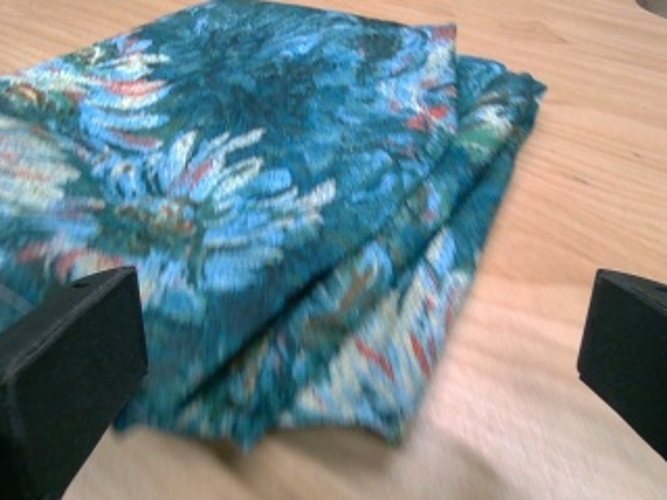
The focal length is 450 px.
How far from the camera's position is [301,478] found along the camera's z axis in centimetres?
11.5

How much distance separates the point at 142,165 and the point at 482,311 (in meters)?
0.138

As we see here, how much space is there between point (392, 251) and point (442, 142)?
2.24 inches

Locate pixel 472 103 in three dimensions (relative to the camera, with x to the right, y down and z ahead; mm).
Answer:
(60, -64, 199)

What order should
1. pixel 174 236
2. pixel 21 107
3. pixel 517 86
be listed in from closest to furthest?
1. pixel 174 236
2. pixel 21 107
3. pixel 517 86

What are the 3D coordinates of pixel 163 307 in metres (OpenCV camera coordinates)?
(-0.046, 0.016, 0.122)

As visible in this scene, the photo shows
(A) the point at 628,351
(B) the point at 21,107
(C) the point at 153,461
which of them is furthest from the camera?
(B) the point at 21,107

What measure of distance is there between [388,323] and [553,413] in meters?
0.051

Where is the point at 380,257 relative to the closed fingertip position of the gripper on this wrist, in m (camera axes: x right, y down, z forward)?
(0.010, -0.004, 0.035)

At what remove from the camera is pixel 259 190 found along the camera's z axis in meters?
0.167

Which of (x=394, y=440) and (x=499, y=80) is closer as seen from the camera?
(x=394, y=440)

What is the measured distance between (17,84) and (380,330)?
18.2cm

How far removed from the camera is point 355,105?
195 mm

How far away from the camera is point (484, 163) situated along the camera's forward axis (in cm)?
17.8

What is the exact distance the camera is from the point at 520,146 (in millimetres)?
198

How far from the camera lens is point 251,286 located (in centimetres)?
12.7

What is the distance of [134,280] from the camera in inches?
3.28

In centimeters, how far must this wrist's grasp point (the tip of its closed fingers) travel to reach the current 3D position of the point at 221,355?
4.1

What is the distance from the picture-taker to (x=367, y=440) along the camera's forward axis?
4.76 inches

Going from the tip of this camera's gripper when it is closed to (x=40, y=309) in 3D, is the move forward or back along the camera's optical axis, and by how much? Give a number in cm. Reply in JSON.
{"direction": "back", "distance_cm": 4.3}

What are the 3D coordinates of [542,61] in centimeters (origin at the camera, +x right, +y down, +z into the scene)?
(11.3, -10.2, 24.7)

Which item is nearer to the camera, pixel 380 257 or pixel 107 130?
pixel 380 257

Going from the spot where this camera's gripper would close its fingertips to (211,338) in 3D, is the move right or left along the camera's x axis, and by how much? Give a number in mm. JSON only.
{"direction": "left", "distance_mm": 38}

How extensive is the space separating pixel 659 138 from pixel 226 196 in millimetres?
191

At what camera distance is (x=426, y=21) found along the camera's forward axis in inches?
10.89

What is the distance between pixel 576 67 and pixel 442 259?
16.5cm

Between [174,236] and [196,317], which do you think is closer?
[196,317]
